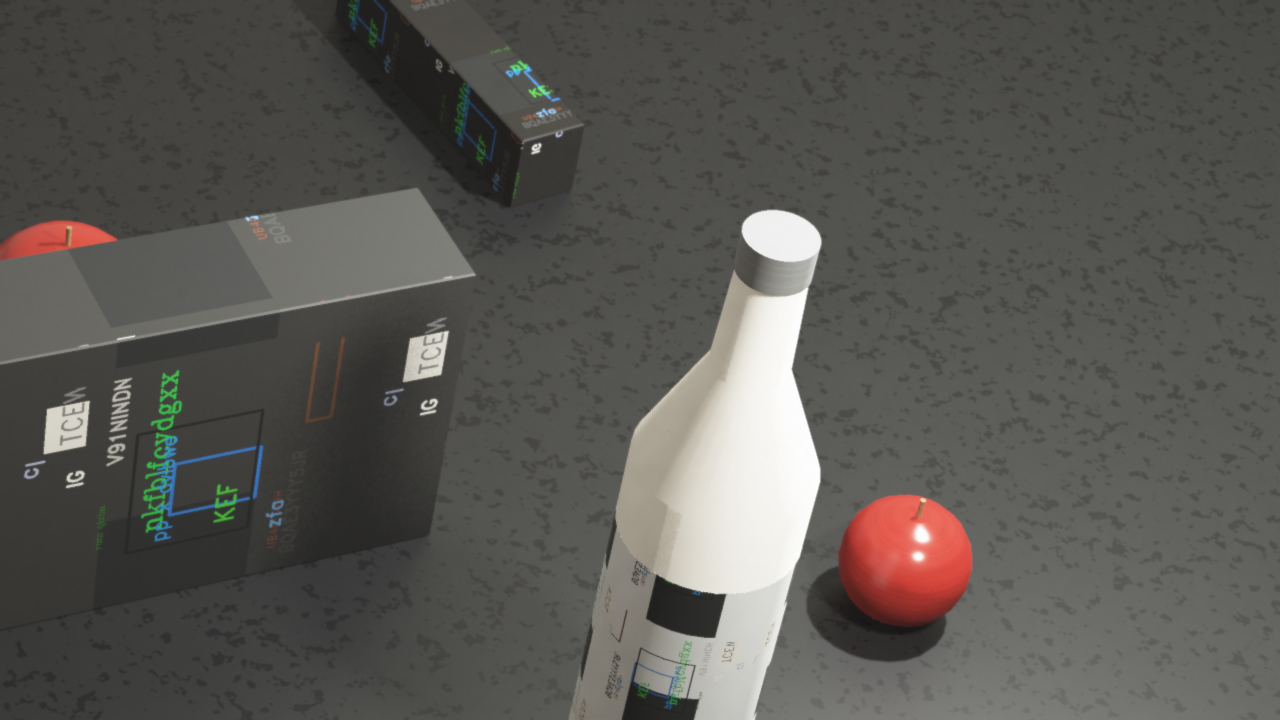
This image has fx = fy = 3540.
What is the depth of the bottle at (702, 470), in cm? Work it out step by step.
Physical size ≈ 7.5 cm
Edges: (628, 454), (814, 496)
Apparent size = √((814 - 628)² + (496 - 454)²) = 191 px
Depth = focal length · physical size / apparent size = 3540 · 7.5 / 191 = 139.0 cm
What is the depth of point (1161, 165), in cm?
192.0
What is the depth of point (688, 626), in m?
1.403
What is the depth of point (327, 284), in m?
1.485
